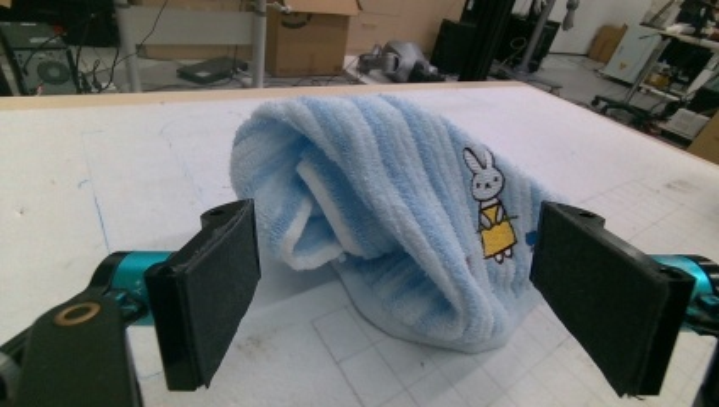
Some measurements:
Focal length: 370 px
The spot at pixel [697, 195] sits 39.6 cm from the camera.
Looking through the camera, the spot at pixel [319, 328] is about 17.2 cm away.
The spot at pixel [172, 275] is at a depth of 6.4 cm.
The picture puts the spot at pixel [311, 70] at a depth of 245.6 cm.
